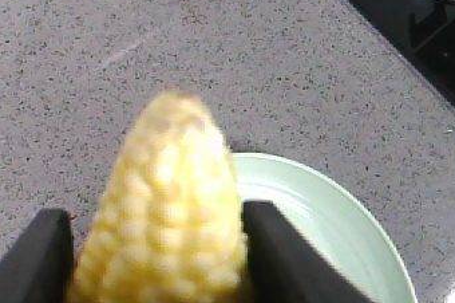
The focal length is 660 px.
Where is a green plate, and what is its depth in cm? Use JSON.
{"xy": [324, 212], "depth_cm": 44.8}
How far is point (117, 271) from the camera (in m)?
0.091
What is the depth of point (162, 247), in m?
0.092
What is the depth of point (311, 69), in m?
0.528
